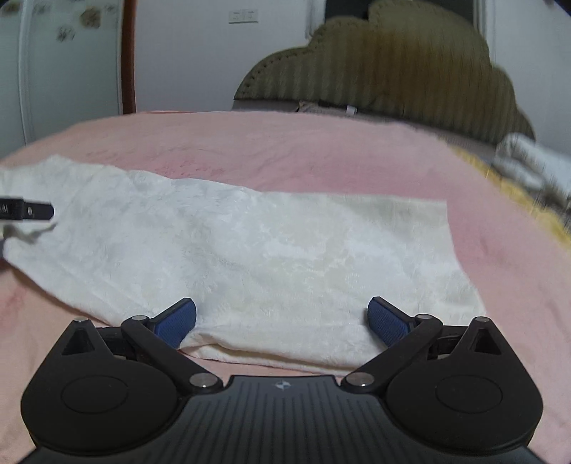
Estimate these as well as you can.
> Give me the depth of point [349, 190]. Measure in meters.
0.291 meters
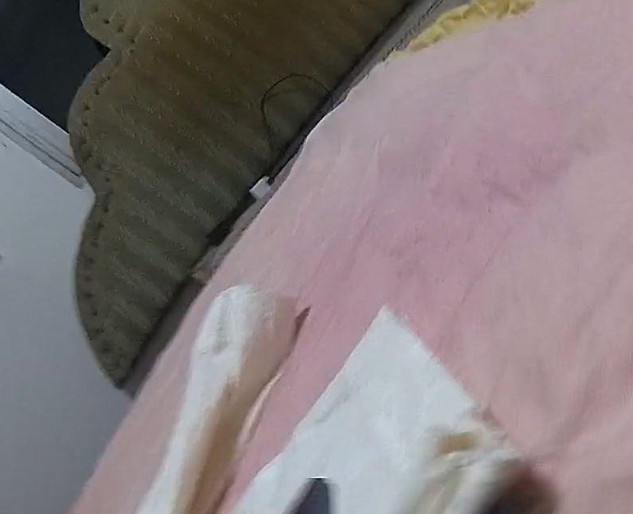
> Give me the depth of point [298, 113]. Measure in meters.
1.572 meters
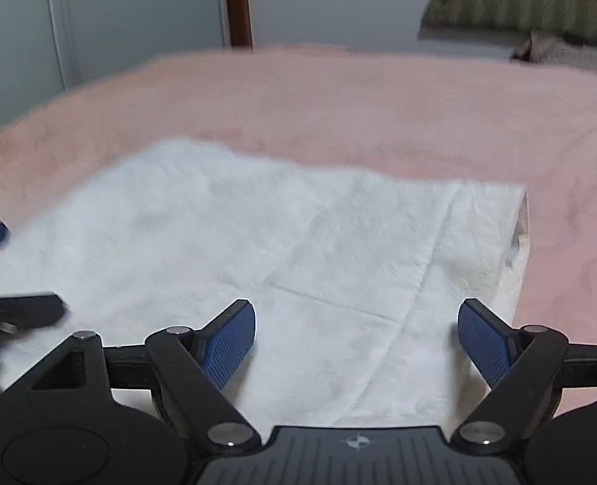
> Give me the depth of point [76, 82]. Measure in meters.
1.054 meters
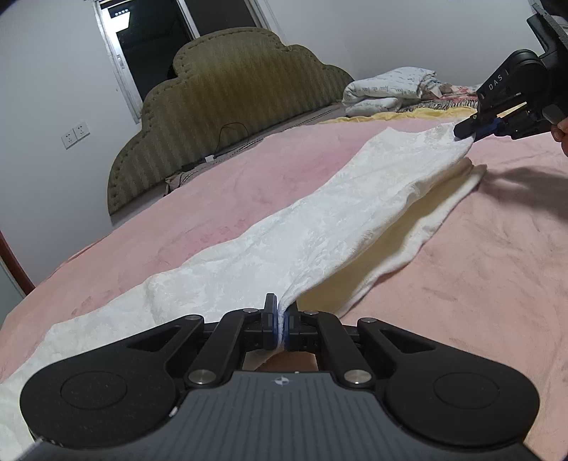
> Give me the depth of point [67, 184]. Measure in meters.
1.121 meters
